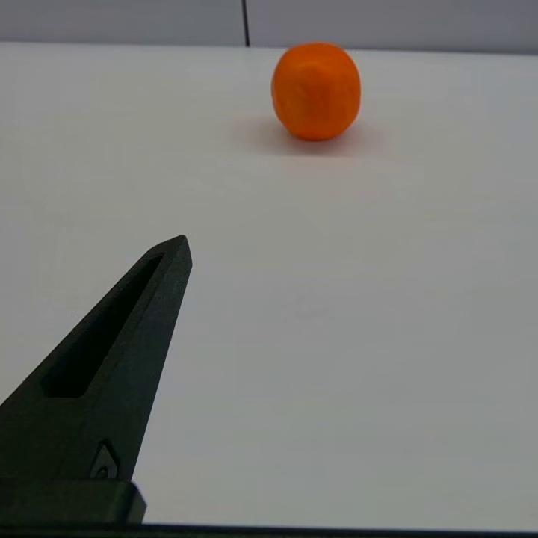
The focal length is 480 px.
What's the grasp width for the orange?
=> 7.1 centimetres
